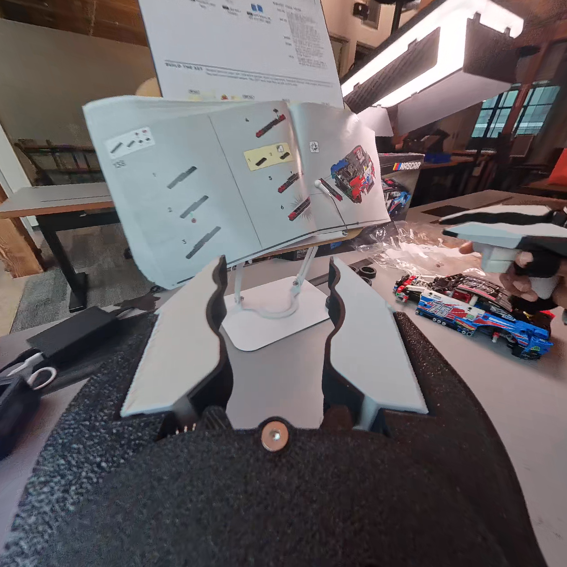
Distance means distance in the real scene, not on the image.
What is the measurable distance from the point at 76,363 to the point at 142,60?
377.7 cm

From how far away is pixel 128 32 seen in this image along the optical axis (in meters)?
2.58

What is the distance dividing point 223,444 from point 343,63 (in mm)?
5710

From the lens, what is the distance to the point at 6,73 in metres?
2.26

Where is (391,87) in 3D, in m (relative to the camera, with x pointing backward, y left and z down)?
(-0.408, -0.185, -0.336)

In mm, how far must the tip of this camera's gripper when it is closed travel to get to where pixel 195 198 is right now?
197

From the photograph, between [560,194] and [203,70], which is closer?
[203,70]

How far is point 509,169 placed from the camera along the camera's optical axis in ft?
8.37

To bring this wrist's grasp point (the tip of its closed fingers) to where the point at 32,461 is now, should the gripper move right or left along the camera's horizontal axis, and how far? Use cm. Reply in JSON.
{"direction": "left", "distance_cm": 26.6}

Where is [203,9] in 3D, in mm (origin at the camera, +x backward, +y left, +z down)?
(-312, 105, -359)

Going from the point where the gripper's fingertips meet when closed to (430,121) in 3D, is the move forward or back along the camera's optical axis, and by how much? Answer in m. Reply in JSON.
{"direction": "forward", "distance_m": 0.427}

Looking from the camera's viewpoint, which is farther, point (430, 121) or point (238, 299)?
point (430, 121)

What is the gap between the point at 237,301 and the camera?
46.1 cm

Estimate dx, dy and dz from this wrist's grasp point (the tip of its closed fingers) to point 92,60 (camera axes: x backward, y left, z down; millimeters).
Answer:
(-2365, 2018, -2350)

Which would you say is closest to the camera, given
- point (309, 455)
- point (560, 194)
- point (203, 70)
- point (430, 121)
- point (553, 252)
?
point (309, 455)

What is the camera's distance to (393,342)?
0.261 ft

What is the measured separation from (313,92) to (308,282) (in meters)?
0.35

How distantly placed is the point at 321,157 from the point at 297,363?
1.056 feet

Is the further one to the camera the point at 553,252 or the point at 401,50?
the point at 401,50

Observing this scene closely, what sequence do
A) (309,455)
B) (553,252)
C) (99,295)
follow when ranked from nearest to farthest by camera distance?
1. (309,455)
2. (553,252)
3. (99,295)

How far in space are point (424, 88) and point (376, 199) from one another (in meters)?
0.34

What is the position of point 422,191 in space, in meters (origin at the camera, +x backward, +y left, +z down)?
(-3.519, -2.051, -1.361)

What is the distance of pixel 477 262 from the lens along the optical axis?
1.993 ft

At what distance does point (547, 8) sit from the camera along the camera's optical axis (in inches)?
166.32

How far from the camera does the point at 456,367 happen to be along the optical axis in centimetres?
36.7

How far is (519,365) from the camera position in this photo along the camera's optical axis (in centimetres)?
37.1

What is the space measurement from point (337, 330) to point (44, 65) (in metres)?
3.96
